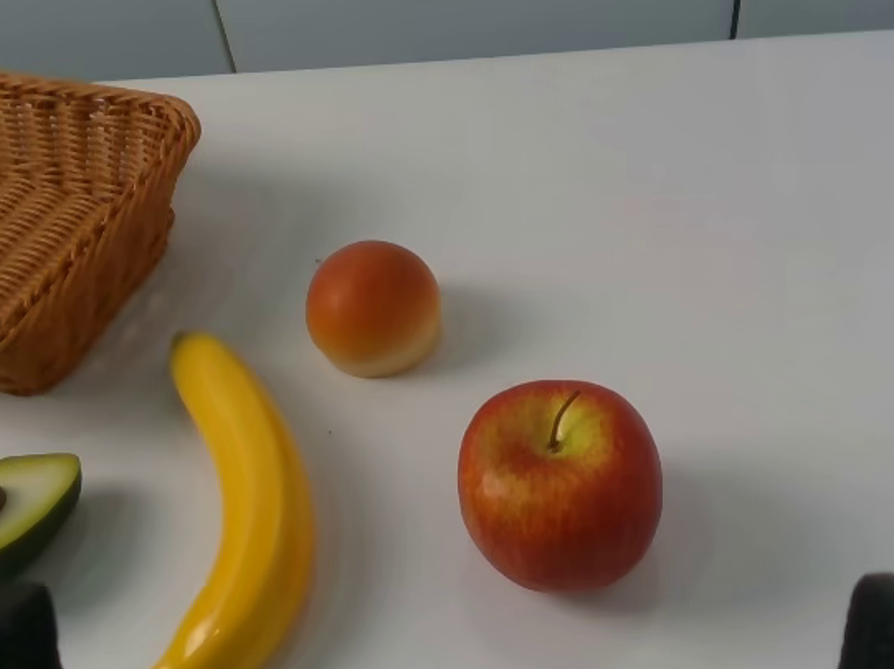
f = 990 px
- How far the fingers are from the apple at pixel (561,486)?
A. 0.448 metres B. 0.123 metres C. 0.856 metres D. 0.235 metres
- D
